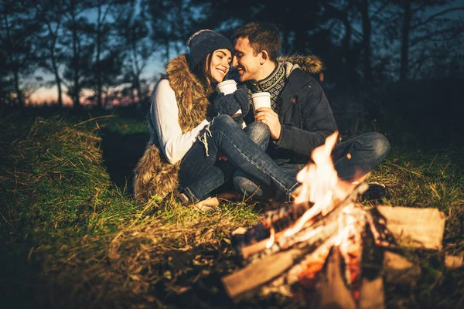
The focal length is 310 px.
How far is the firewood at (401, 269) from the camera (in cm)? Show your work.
Edges: (382, 267), (419, 267)
Real size ≈ 20.3 cm
Apparent size = 419 − 382 = 37 px
Depth = focal length × real size / apparent size = 310 × 20.3 / 37 = 170.1 cm
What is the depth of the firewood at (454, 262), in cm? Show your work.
Edges: (444, 260), (463, 262)
Real size ≈ 11.5 cm
Apparent size = √((463 − 444)² + (262 − 260)²) = 19 px
Depth = focal length × real size / apparent size = 310 × 11.5 / 19 = 187.6 cm
